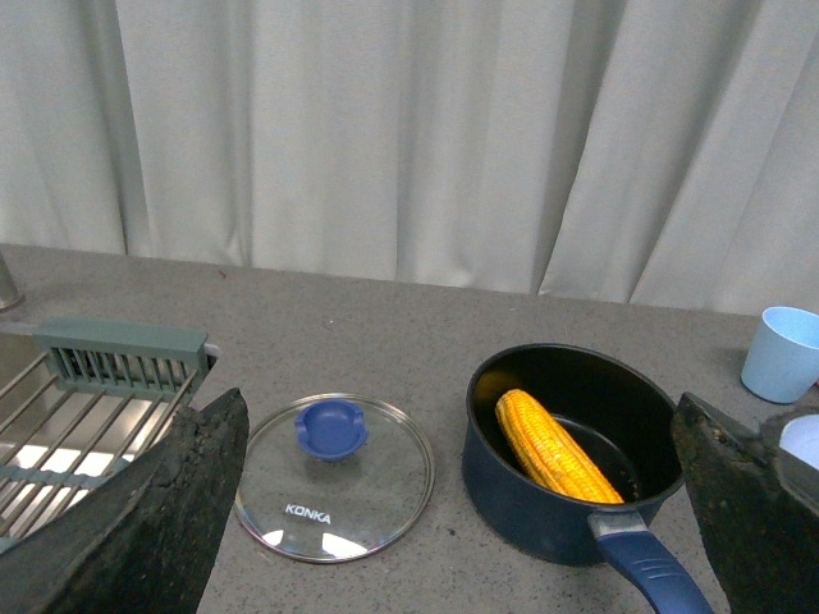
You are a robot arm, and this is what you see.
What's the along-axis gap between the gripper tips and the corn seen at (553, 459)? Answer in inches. 7.7 inches
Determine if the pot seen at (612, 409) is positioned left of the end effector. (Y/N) N
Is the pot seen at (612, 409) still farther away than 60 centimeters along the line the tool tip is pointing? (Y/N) N
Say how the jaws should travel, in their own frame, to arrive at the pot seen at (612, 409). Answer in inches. 6.8 inches right, 9.3 inches down and 10.8 inches forward
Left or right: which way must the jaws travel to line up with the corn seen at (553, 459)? right
